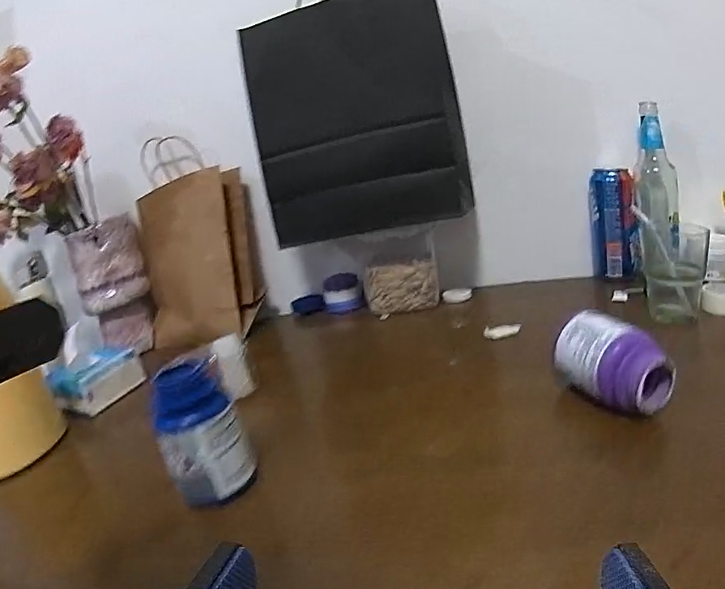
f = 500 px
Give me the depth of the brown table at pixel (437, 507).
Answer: 28.4 cm.
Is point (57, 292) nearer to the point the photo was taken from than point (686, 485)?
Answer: No.
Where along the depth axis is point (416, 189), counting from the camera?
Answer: 58.6 cm.
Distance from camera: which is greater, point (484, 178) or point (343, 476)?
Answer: Point (484, 178).
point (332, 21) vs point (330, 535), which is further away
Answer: Point (332, 21).
